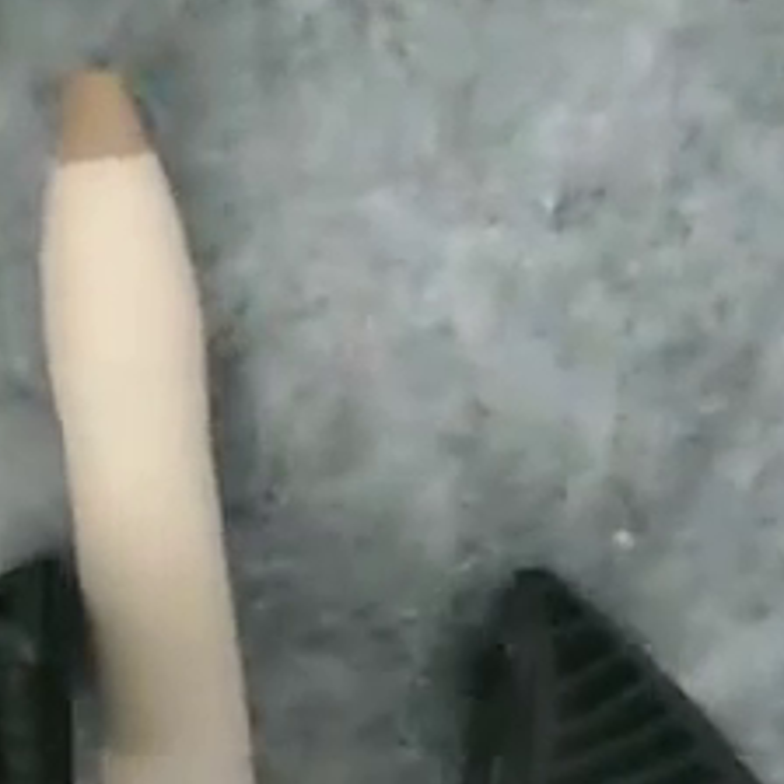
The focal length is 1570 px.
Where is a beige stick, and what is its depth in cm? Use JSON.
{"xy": [141, 474], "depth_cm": 11.0}
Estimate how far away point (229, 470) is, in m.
0.117
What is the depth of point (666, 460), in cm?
11.9
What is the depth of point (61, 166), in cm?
10.7
